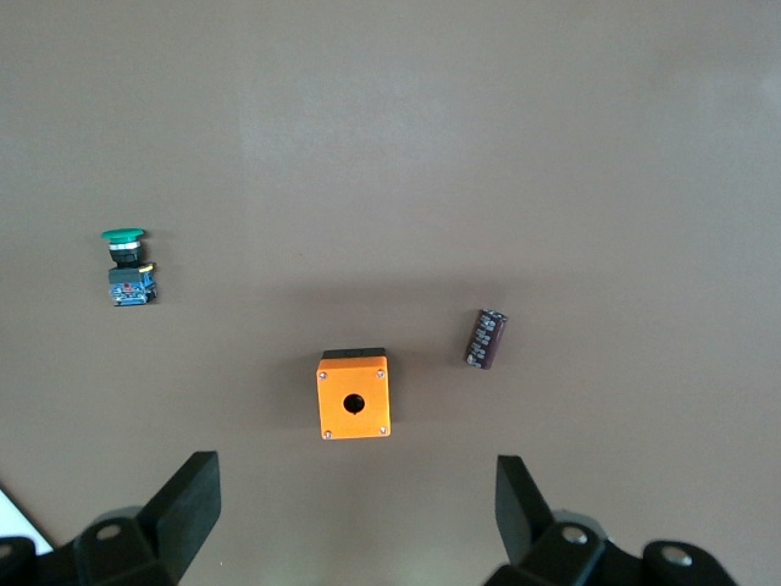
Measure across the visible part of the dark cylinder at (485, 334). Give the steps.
True span ~ 6.7 cm
Edge pixels: (474, 367), (495, 310)
Apparent span = sqrt((495 - 474)**2 + (367 - 310)**2) = 61 px
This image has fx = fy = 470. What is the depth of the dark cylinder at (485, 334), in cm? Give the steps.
Distance from the camera = focal length * true span / apparent span = 470 * 6.7 / 61 = 51.6 cm
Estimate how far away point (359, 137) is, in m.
0.49
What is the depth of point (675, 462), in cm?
59.2
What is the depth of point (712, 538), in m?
0.62
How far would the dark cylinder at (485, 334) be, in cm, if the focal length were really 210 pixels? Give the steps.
Distance from the camera = focal length * true span / apparent span = 210 * 6.7 / 61 = 23.1 cm
